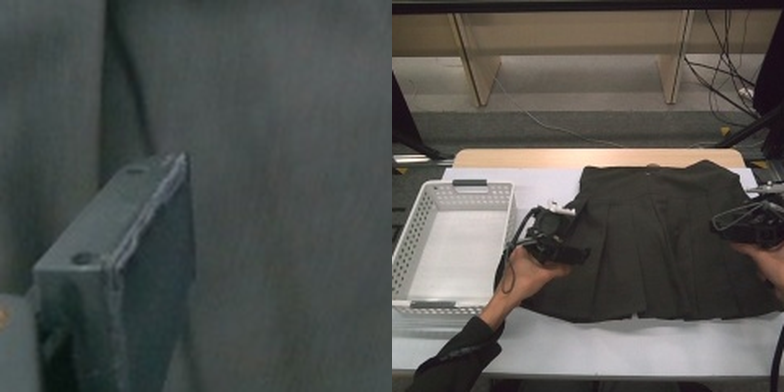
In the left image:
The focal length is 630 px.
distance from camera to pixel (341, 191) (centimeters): 19
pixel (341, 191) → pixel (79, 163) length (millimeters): 78
